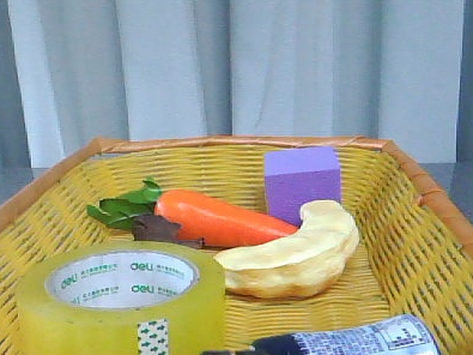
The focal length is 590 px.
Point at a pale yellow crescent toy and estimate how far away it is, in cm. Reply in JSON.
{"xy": [296, 254], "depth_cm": 37.4}
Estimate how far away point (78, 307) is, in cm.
27.5
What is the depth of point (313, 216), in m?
0.419
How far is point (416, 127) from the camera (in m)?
0.700
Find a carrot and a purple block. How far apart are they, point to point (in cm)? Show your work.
Carrot: at (225, 218), depth ≈ 45.1 cm
Purple block: at (301, 184), depth ≈ 45.2 cm
Difference in the image plane ≈ 6.4 cm
Depth difference = 45.2 - 45.1 = 0.1 cm
Straight-line distance = sqrt(difference in the image plane^2 + depth difference^2) = sqrt(6.4^2 + 0.1^2) = 6.4 cm
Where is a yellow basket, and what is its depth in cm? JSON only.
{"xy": [450, 233], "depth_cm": 34.0}
